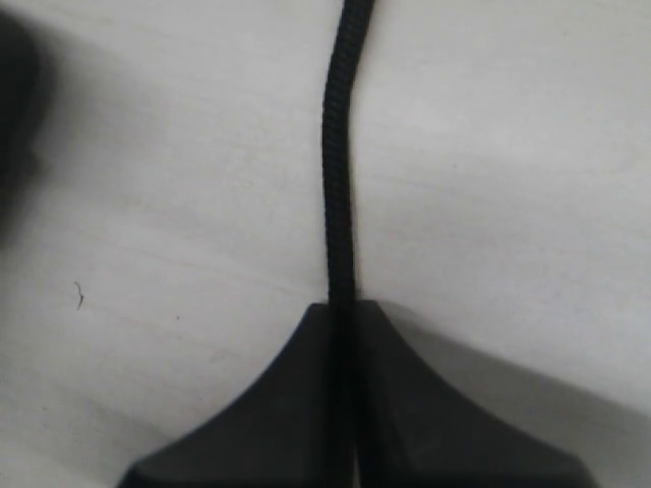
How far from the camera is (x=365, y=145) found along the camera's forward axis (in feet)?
0.396

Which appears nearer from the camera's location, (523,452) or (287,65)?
(523,452)

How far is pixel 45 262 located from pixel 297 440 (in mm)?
107

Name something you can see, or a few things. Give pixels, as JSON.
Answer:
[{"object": "cord", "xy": [339, 153]}]

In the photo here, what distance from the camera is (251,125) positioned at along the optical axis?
0.415 feet

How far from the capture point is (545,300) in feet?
0.370

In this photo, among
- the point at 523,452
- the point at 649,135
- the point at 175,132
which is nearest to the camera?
the point at 523,452

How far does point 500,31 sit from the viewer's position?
0.115 metres

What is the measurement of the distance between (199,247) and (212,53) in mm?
50

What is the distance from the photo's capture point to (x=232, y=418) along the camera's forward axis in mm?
70

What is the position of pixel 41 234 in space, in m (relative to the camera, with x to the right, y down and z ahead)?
(-0.077, 0.003, 0.139)

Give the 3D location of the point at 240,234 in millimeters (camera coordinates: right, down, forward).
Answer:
(-21, 3, 127)

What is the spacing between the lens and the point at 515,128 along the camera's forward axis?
11.4cm

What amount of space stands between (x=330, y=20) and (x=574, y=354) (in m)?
0.095

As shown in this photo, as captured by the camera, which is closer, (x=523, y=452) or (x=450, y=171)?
(x=523, y=452)

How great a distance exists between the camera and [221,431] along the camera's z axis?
66 millimetres

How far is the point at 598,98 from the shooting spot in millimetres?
111

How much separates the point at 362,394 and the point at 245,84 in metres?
0.079
